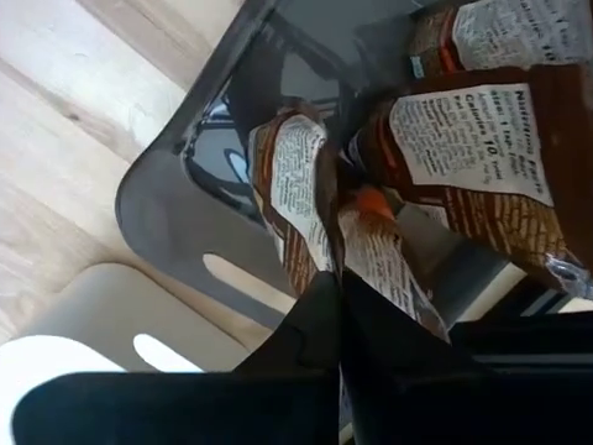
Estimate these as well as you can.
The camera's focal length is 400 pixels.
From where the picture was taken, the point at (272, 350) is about 0.065 m away.
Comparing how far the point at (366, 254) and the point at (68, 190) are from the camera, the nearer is the point at (366, 254).
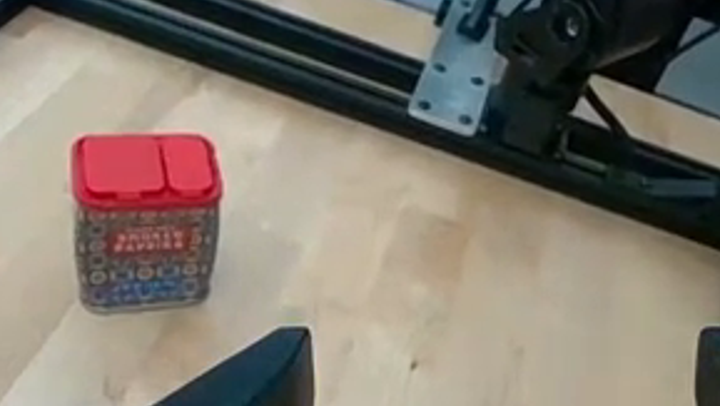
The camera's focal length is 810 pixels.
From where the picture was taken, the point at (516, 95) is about 0.541 m away.
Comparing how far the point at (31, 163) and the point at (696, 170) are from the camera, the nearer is the point at (31, 163).
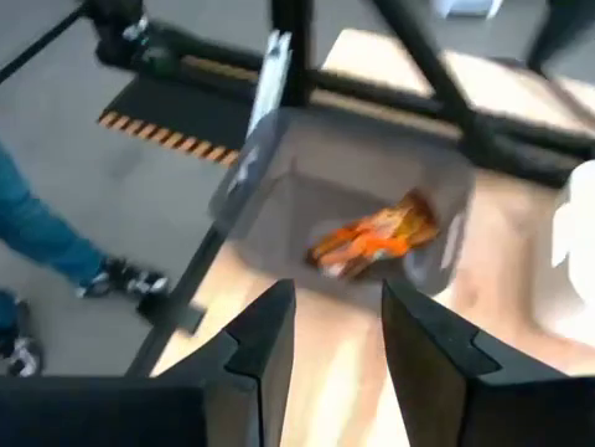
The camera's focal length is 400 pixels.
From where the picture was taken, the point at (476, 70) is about 0.516 m away.
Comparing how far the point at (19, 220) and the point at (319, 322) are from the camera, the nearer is the point at (319, 322).
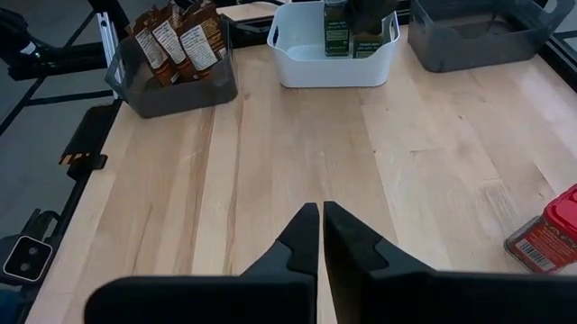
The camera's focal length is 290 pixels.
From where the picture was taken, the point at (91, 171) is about 0.443 m away.
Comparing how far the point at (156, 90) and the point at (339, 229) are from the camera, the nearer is the point at (339, 229).
